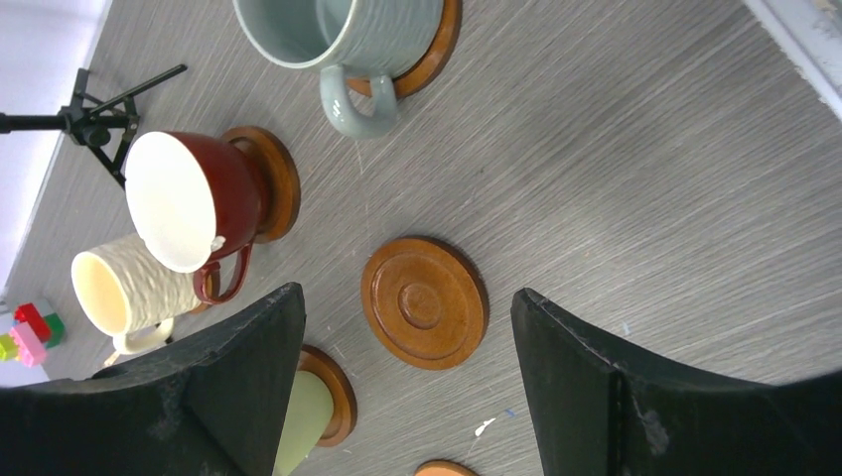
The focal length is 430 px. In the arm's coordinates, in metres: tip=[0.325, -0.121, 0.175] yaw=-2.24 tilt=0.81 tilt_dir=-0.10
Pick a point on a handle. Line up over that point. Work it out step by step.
Handle: pixel (360, 126)
Where the gripper would land: (529, 223)
Offset right in the image ≈ -0.082 m
Offset up in the image ≈ 0.062 m
Image right, in the arm's axes = (cos(yaw), sin(yaw)) = (cos(-2.24), sin(-2.24)) = (-0.620, -0.784)
Image up, in the arm's axes = (-sin(yaw), cos(yaw)) = (0.784, -0.620)
Move = offset right × image right + offset up × image up = -0.082 × (-0.620, -0.784) + 0.062 × (0.784, -0.620) = (0.099, 0.026) m
Target = tip + move = (0.325, -0.121) + (0.099, 0.026) = (0.424, -0.095) m
Distance to move = √(0.099² + 0.026²) = 0.102 m
Lined up before the move (within 0.02 m)? 0.102 ≥ 0.02, so no
